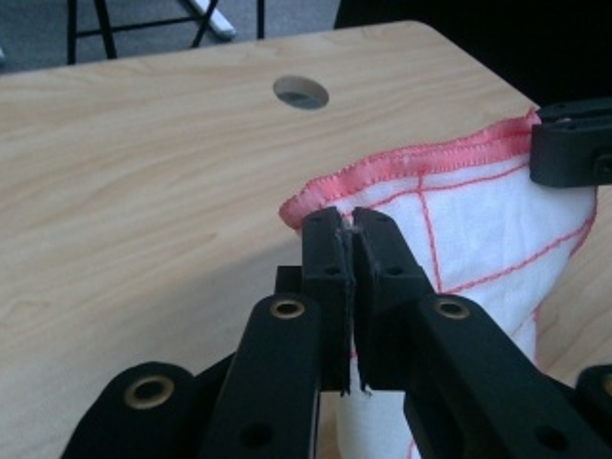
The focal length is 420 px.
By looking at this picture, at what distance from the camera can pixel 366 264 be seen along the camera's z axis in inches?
3.27

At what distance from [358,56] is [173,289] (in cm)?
32.0

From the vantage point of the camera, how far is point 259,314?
0.232 feet

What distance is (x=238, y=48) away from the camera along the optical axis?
38.7 centimetres

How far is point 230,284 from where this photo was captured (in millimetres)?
231

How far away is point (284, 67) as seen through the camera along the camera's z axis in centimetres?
38.2

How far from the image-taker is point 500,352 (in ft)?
0.198

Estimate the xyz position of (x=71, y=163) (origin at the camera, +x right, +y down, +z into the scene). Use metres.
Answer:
(-0.147, -0.042, 0.260)

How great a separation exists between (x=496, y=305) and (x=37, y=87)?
32.7 cm

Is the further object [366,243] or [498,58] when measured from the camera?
[498,58]

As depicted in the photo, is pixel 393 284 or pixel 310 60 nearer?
pixel 393 284

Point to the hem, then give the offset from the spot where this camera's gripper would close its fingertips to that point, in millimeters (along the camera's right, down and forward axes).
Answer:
(398, 169), offset (17, -25, 4)

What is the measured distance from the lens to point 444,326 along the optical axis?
0.066 m

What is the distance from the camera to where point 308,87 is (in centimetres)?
38.4

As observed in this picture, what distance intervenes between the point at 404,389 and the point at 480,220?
7.1 cm

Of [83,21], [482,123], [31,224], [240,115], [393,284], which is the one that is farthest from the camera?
[83,21]

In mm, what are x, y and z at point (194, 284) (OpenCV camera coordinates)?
(-61, 30, 226)

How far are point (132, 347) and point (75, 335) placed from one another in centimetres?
2.7
